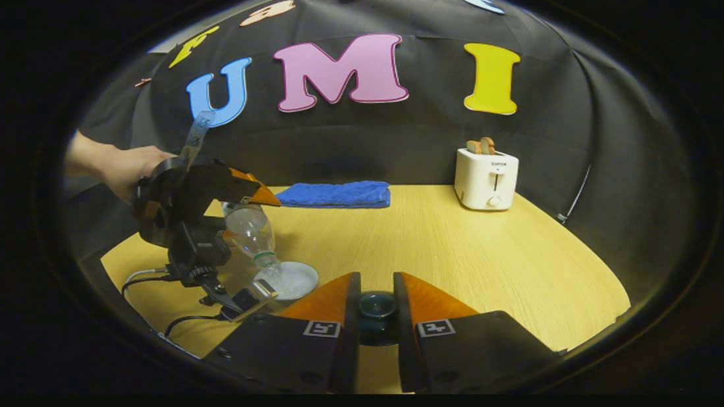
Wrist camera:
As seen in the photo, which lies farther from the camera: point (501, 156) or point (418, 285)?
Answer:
point (501, 156)
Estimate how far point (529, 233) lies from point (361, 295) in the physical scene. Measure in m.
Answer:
roughly 0.398 metres
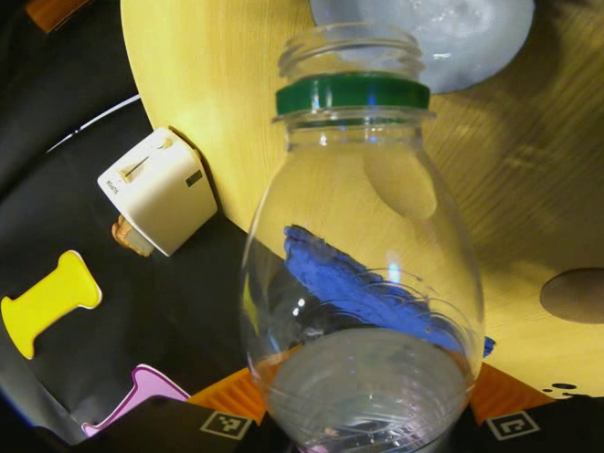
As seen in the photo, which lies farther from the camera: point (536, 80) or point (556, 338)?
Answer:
point (556, 338)
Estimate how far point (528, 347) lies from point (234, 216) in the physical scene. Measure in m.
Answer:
roughly 0.556 metres
